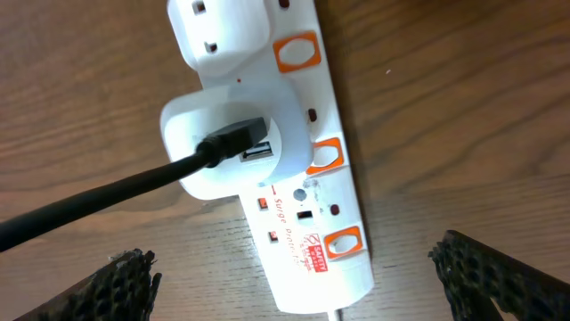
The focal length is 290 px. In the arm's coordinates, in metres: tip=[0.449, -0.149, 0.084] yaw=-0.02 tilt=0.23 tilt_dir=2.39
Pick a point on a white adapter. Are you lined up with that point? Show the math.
White adapter: pixel (252, 48)
Where the gripper would land: (303, 189)
Gap right in the picture ~ -0.025 m
Gap up in the picture ~ 0.072 m
Picture right, in the arm's axes = (cos(yaw), sin(yaw)) = (cos(-0.02), sin(-0.02)) = (1.000, -0.020)
Picture up, in the arm's axes = (-sin(yaw), cos(yaw)) = (0.020, 1.000)
Move = gap right * picture right + gap up * picture up = -0.025 * (1.000, -0.020) + 0.072 * (0.020, 1.000) = (-0.024, 0.072) m
Goal = tip + move = (0.449, -0.149) + (-0.024, 0.072) = (0.425, -0.077) m
Length of the move = sqrt((-0.024)**2 + 0.072**2) = 0.076 m
Lined up (within 0.02 m)? 0.076 >= 0.02, so no
